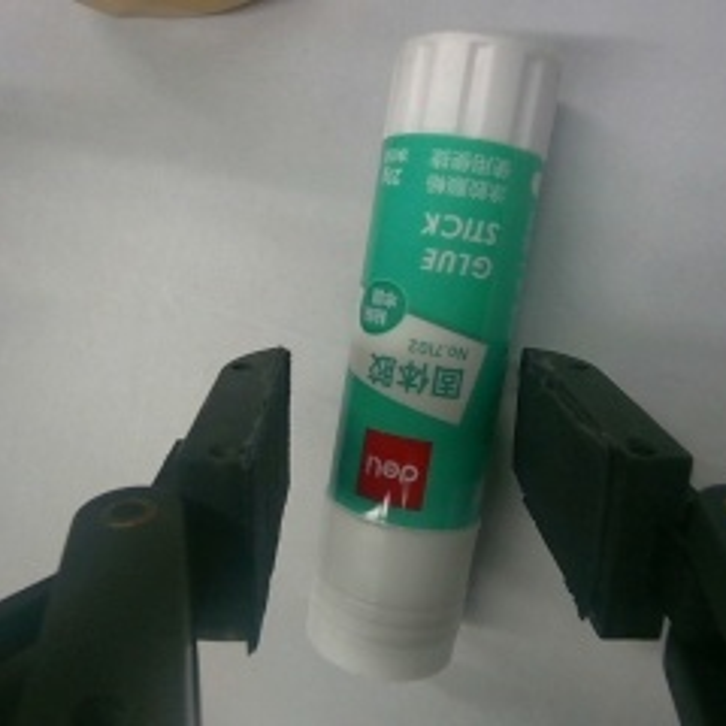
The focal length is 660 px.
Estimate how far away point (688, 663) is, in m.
0.063
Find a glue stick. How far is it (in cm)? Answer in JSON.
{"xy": [473, 83], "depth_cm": 8.9}
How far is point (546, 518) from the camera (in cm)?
8.4
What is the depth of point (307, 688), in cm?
14.0
